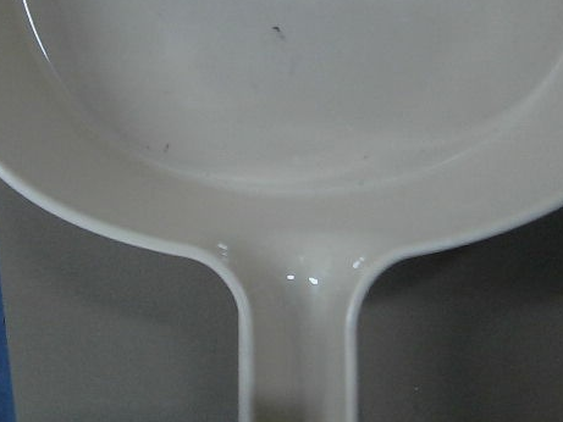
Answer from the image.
Prompt: Tell me the distance from the viewpoint to the point at (288, 4).
Response: The depth of the point at (288, 4) is 19.1 cm.

Prompt: Range to the point at (496, 227)?
Response: From the lens, the point at (496, 227) is about 15.3 cm away.

Prompt: please estimate depth for the point at (170, 83)
Response: From the viewpoint of this photo, the point at (170, 83) is 19.7 cm away.

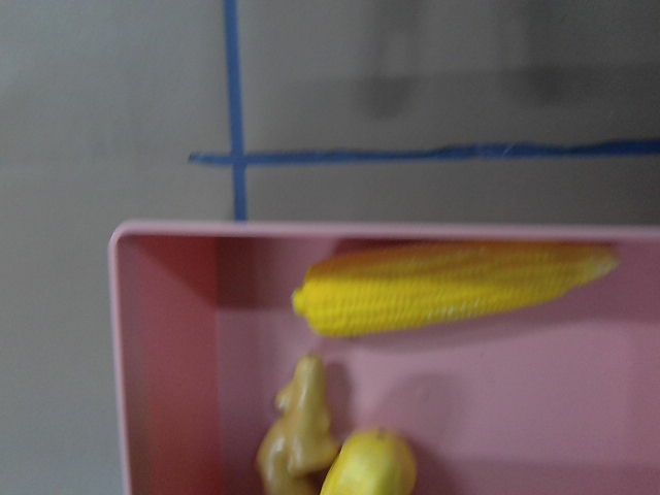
Prompt: Tell me the distance from the viewpoint to the point at (598, 302).
Response: The depth of the point at (598, 302) is 29.2 cm.

Prompt: Range to the point at (573, 282)?
Response: From the lens, the point at (573, 282) is about 27.0 cm away.

Prompt: please estimate depth for the point at (601, 45)
Response: From the viewpoint of this photo, the point at (601, 45) is 28.0 cm away.

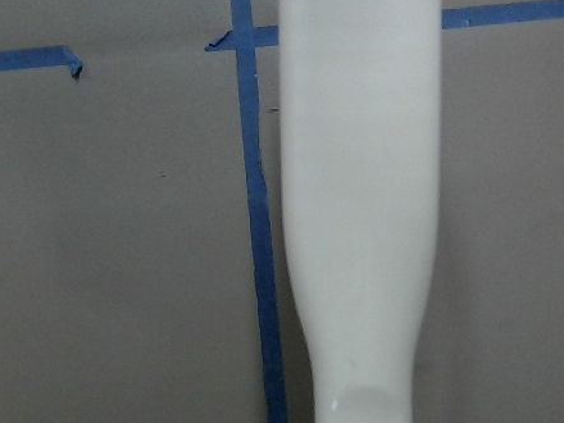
Prompt: Tell me the distance from the viewpoint to the point at (5, 422).
Response: The depth of the point at (5, 422) is 29.2 cm.

Prompt: Range to the point at (21, 236)?
Response: From the lens, the point at (21, 236) is about 29.8 cm away.

Prompt: please estimate depth for the point at (406, 74)
Response: From the viewpoint of this photo, the point at (406, 74) is 13.1 cm away.

